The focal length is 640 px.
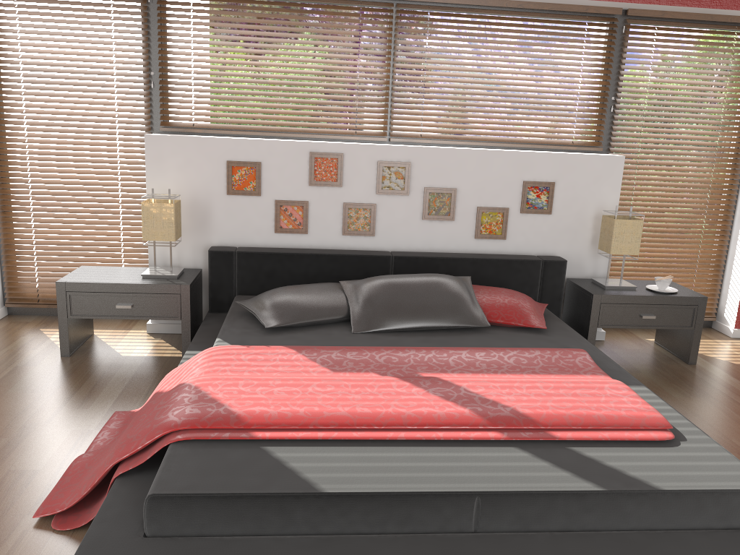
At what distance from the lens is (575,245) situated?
13.4 ft

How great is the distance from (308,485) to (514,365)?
1246mm

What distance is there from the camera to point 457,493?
1817 millimetres

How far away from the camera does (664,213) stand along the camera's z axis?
4.39 metres

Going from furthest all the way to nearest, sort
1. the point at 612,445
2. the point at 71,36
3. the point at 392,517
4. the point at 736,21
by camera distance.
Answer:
the point at 736,21 → the point at 71,36 → the point at 612,445 → the point at 392,517

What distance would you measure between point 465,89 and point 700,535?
3009 mm

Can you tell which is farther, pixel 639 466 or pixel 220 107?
pixel 220 107

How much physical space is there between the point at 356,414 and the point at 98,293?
1.94m

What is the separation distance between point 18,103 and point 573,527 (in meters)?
3.81

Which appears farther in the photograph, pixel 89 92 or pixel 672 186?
pixel 672 186

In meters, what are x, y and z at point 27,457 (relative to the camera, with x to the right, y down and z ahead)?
(-1.32, 0.69, 2.48)

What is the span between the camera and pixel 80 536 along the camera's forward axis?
2.03 m

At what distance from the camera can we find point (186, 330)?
3534 mm

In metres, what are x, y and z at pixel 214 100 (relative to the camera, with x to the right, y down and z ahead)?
(-0.96, -1.09, 3.97)

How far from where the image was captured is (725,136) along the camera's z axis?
4.35m

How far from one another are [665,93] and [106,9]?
139 inches

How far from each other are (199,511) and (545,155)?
9.89ft

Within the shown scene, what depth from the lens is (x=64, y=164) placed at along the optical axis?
3.97m

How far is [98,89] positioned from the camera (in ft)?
12.8

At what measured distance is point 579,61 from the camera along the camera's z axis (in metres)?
4.15

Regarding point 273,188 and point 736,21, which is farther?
point 736,21

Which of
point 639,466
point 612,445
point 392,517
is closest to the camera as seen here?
point 392,517

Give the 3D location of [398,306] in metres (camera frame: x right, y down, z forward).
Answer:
(0.14, 0.15, 3.22)
